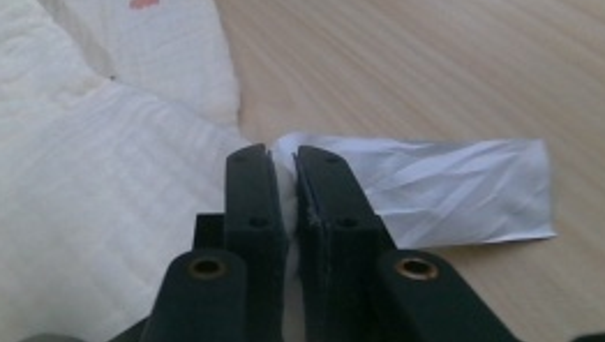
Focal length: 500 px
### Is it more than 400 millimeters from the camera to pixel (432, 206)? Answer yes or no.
no

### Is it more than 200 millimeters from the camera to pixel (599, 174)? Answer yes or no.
no

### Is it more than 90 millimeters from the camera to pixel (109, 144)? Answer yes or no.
yes

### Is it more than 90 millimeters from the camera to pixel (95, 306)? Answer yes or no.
yes

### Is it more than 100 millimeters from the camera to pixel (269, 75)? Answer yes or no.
yes

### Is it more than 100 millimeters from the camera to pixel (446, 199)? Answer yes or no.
yes

